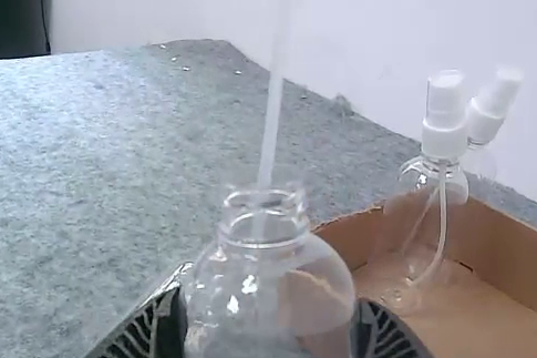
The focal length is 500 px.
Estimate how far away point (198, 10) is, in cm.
75.3
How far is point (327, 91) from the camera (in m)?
0.61
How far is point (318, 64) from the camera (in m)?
0.61
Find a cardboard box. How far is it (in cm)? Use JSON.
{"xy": [518, 326], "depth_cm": 31.8}
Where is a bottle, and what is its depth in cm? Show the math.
Pixel: (270, 300)
Edges: (188, 324), (350, 330)
Size in pixels = √((350 - 188)² + (330 - 324)²) = 162 px
True size ≈ 3.8 cm
Distance = focal length · true size / size in pixels = 500 · 3.8 / 162 = 11.7 cm
